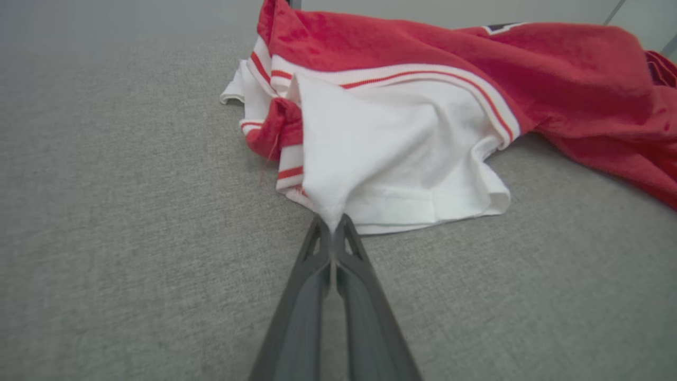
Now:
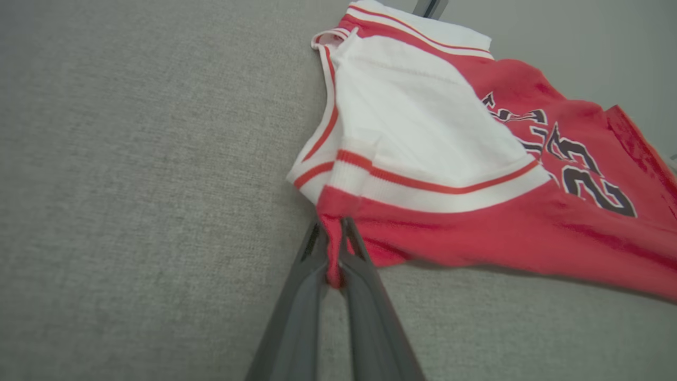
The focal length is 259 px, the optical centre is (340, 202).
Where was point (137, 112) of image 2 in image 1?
out of view
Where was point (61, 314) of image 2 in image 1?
out of view
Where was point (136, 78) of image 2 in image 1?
out of view
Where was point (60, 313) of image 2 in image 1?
out of view
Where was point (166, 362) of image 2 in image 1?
out of view
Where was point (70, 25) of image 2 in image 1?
out of view
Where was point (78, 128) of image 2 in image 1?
out of view
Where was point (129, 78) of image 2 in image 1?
out of view
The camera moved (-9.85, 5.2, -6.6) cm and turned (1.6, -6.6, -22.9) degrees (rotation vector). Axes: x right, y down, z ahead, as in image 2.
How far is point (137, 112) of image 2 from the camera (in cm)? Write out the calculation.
Match in image 1: out of view, so can't triangulate
Depth ≈ 11.9 cm
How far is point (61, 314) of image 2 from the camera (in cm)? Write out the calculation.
Match in image 1: out of view, so can't triangulate
Depth ≈ 7.5 cm
